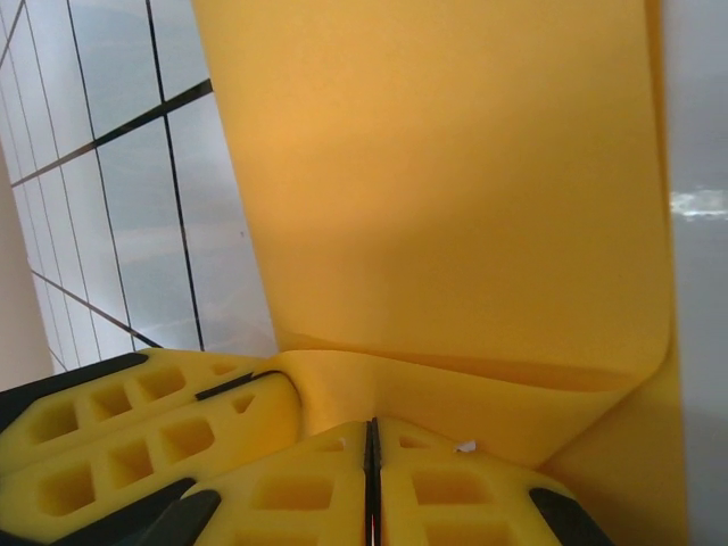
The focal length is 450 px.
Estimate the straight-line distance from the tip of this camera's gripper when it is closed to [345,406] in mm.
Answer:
14

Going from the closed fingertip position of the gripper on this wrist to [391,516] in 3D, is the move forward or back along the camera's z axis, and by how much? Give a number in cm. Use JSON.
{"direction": "back", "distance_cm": 3.7}

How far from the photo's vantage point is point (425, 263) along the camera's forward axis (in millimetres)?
81

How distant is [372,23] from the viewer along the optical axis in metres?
0.079

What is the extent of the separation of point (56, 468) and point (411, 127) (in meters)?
0.096

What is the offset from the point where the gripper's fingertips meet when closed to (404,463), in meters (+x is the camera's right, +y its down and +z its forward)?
(0.004, -0.005, -0.023)

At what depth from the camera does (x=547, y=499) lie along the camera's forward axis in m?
0.059

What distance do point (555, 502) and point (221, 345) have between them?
0.125 meters

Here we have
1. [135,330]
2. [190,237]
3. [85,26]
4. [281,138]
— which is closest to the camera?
[281,138]

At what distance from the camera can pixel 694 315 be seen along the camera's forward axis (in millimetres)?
53

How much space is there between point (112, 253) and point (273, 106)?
0.183 meters

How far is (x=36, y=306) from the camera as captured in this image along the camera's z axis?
1.879 feet

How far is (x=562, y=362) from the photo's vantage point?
65 millimetres

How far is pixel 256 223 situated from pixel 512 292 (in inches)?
2.95

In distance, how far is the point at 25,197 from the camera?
45.8 centimetres

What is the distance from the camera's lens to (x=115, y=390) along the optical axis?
4.36 inches

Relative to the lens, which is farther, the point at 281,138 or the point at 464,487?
the point at 281,138

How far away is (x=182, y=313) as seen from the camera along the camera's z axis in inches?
7.13

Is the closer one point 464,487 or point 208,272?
point 464,487

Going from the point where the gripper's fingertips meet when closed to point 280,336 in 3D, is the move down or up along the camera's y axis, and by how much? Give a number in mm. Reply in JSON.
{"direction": "up", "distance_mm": 18}

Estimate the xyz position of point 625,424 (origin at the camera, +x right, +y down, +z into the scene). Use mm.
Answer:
(36, 20, 61)

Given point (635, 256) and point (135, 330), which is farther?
point (135, 330)

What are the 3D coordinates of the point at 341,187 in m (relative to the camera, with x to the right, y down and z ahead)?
(-0.005, -0.019, 0.093)

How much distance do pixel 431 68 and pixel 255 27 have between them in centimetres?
5.4

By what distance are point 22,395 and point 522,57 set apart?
0.416 feet

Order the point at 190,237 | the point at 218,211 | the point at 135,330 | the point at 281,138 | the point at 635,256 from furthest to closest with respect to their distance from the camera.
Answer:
the point at 135,330 → the point at 190,237 → the point at 218,211 → the point at 281,138 → the point at 635,256

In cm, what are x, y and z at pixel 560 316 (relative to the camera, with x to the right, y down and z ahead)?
(2.8, 0.6, 6.4)
